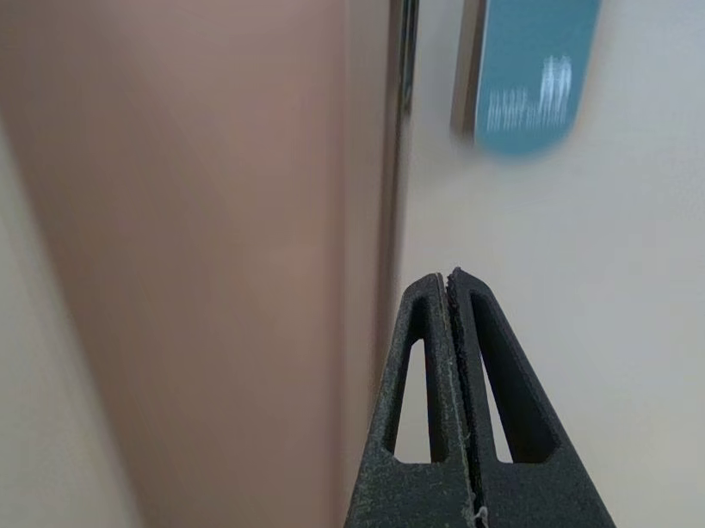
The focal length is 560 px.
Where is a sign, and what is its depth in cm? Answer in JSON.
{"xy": [531, 82], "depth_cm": 41.1}
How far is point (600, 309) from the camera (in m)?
0.612
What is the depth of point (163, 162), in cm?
48.1
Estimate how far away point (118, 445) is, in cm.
65.0
